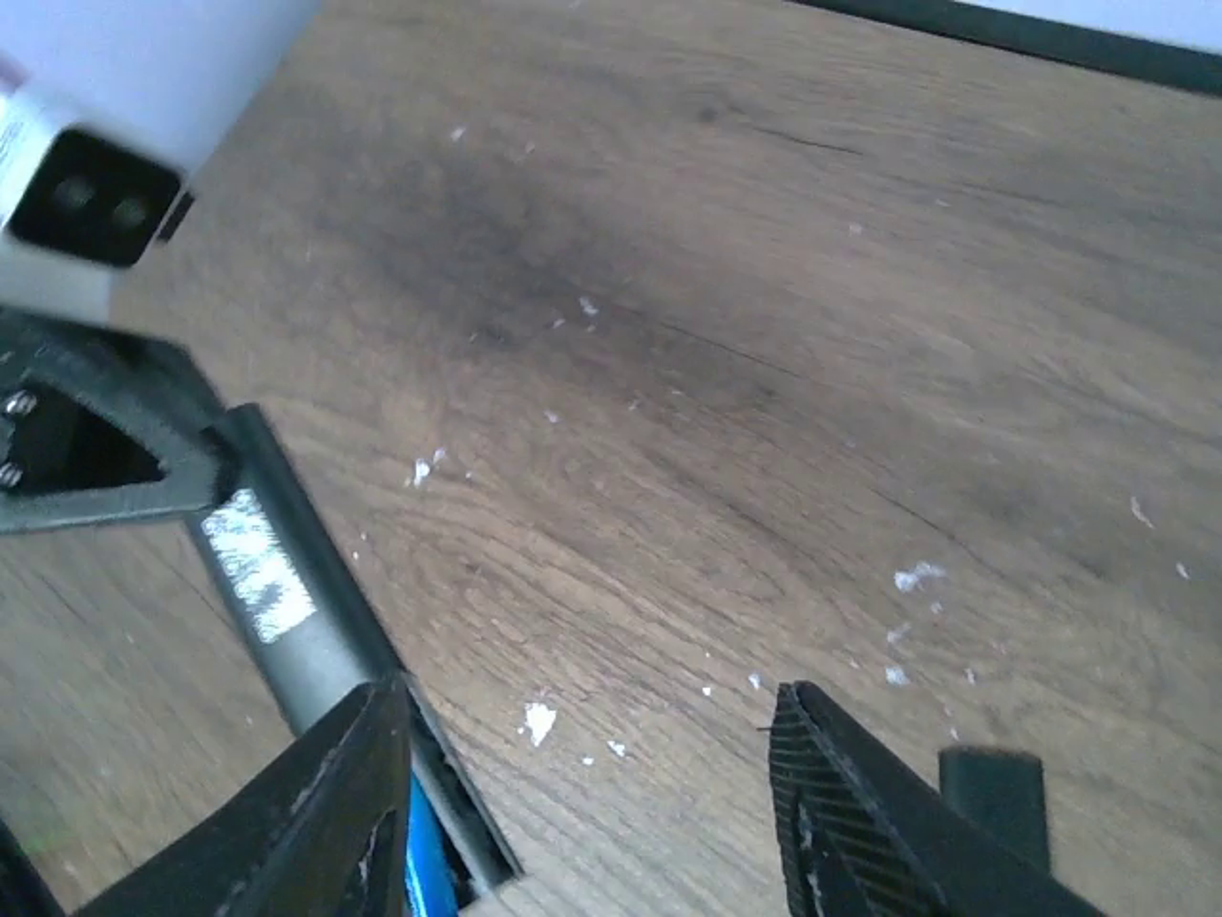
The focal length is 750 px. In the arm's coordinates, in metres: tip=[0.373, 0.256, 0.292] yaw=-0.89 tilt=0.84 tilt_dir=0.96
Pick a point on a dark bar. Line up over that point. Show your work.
Dark bar: at (316, 639)
Spot straight below the gripper: (796, 735)
Error right in the image: about -0.108 m
Error up in the image: about 0.023 m
Image right, in the arm's axes = (cos(yaw), sin(yaw)) = (cos(-0.89), sin(-0.89)) = (0.629, -0.777)
Image up, in the arm's axes = (-sin(yaw), cos(yaw)) = (0.777, 0.629)
Move = error right * image right + error up * image up = -0.108 * (0.629, -0.777) + 0.023 * (0.777, 0.629) = (-0.050, 0.098) m
New position = tip + move = (0.373, 0.256) + (-0.050, 0.098) = (0.323, 0.354) m
Distance to move = sqrt((-0.050)^2 + 0.098^2) = 0.110 m
Lined up to begin with (within 0.02 m)? 0.110 >= 0.02, so no
